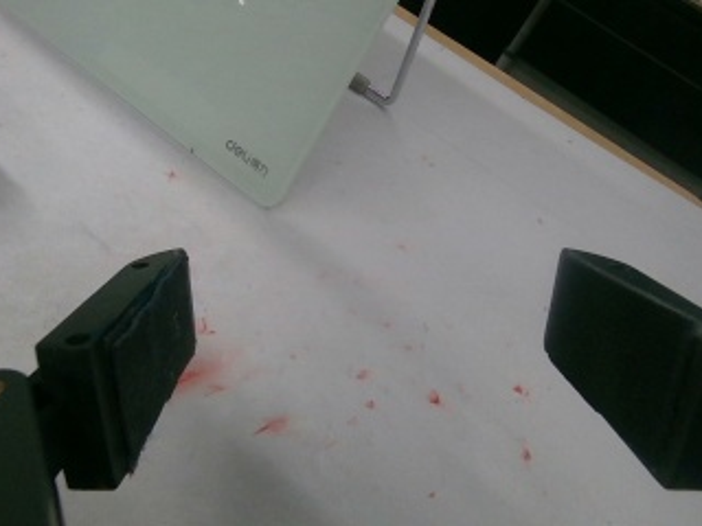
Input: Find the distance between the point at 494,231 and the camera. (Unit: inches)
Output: Estimated at 10.0 inches.
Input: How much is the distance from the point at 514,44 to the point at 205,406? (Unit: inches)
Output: ~65.0 inches
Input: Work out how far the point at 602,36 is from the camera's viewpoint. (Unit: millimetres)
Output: Looks like 1371 millimetres.
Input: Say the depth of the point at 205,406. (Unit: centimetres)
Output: About 13.4 centimetres.
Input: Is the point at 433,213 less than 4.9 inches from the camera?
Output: Nope
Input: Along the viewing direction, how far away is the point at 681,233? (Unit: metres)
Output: Depth: 0.341 metres.
